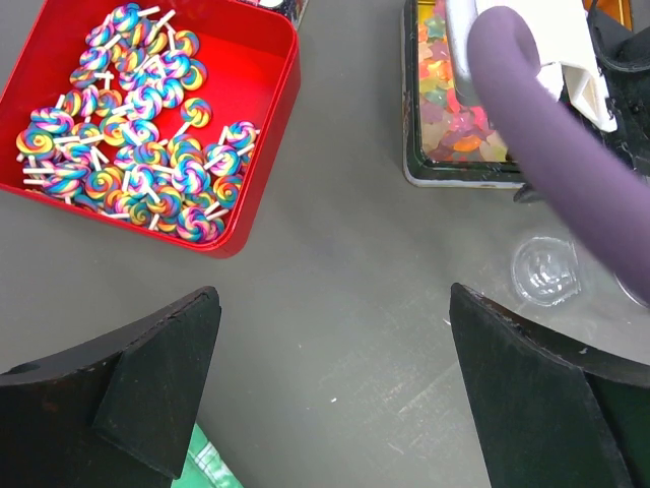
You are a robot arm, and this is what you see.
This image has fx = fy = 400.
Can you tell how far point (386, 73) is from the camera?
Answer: Roughly 35.1 centimetres
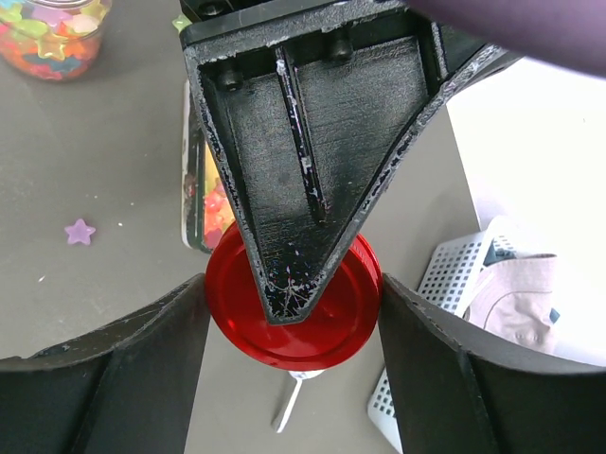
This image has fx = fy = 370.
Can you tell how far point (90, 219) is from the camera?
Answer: Roughly 31.1 centimetres
